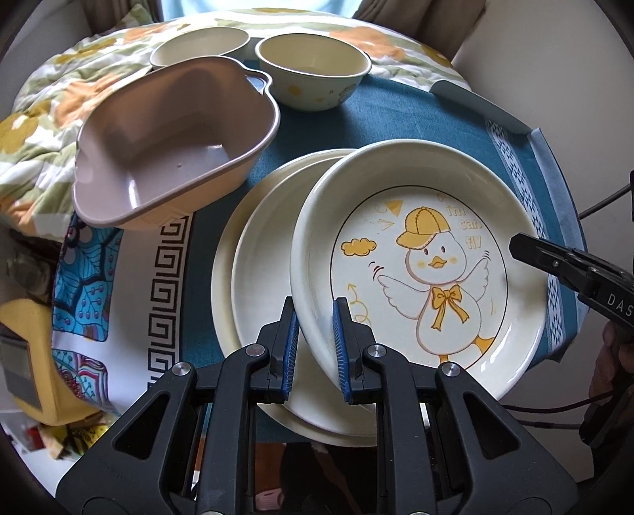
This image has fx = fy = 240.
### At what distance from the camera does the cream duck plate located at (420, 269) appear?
Maybe 5.5 inches.

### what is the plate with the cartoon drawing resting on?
it's resting partly on top of the plain cream dishware beneath it.

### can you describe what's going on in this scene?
a black gripper is reaching toward some dishes laid out on a blue patterned cloth, including a plate with a cartoon duck and a few bowls. a floral blanket and curtains are behind them, and part of a second black gripper comes in from the right.

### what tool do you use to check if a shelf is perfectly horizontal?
a spirit level

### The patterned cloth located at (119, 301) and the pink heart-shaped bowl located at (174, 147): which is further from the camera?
The more distant is the pink heart-shaped bowl.

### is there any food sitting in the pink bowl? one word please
no

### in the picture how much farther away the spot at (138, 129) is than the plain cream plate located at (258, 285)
It's 1.6 inches farther away.

